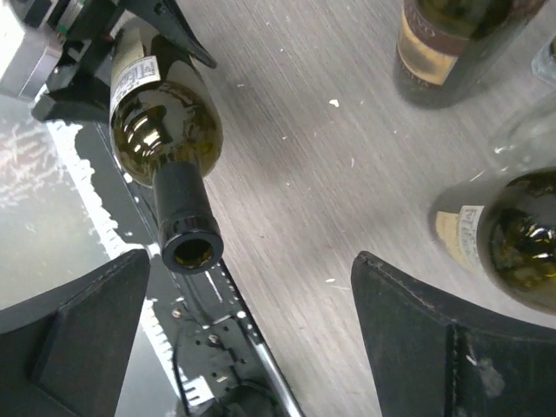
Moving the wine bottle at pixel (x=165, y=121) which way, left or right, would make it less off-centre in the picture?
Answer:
Right.
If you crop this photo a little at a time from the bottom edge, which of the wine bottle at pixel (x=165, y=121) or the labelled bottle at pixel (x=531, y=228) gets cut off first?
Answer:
The labelled bottle.
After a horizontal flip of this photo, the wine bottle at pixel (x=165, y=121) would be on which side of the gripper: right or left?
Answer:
Right.
